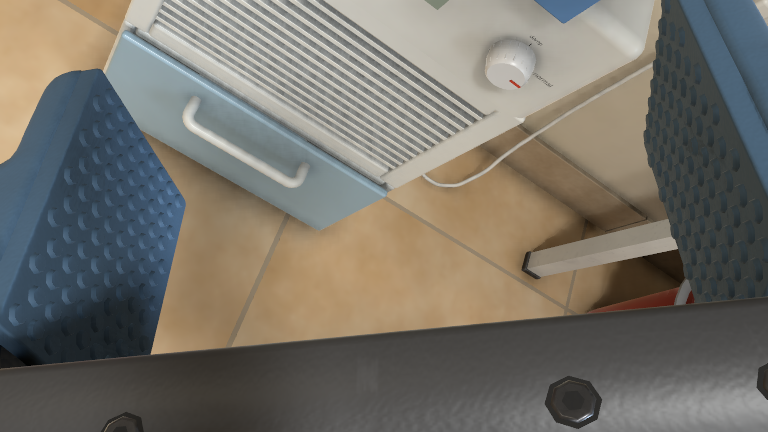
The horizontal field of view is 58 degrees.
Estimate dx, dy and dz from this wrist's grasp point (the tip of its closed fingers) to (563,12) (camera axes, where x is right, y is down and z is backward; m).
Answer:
(0.118, -0.114, -0.329)

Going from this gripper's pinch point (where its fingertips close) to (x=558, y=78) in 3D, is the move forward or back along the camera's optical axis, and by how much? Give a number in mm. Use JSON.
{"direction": "forward", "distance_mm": 429}

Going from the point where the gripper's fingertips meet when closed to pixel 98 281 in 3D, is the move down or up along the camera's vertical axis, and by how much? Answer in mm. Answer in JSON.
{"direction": "down", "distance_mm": 31}

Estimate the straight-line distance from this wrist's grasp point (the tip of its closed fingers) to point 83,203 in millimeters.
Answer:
55

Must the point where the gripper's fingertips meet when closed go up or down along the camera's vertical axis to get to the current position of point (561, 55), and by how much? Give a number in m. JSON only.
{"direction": "up", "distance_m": 0.103}

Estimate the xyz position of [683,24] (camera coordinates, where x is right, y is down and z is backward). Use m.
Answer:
(0.044, -0.028, -0.103)

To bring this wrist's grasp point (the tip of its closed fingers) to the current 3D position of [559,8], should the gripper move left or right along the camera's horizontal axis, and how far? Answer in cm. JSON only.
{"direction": "right", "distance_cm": 11.5}

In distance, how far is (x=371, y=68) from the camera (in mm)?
629

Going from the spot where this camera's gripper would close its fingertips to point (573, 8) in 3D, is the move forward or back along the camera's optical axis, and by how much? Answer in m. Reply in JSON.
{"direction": "forward", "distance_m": 0.324}

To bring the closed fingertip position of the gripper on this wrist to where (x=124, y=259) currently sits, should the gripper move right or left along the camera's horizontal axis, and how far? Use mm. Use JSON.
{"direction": "left", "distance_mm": 46}

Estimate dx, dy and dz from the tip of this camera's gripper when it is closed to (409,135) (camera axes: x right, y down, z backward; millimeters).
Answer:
(25, -61, -573)

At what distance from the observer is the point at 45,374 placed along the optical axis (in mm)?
74

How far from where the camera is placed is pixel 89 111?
4.61 inches

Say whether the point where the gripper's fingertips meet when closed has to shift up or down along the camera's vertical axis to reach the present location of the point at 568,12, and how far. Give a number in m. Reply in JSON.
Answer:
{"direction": "up", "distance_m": 0.113}

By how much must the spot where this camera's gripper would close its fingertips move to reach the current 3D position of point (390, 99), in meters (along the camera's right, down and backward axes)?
(0.006, -0.090, -0.532)

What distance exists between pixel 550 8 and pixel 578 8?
1.8 centimetres

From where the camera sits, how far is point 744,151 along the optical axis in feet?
0.278

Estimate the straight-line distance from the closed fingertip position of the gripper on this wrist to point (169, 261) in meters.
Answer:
0.054
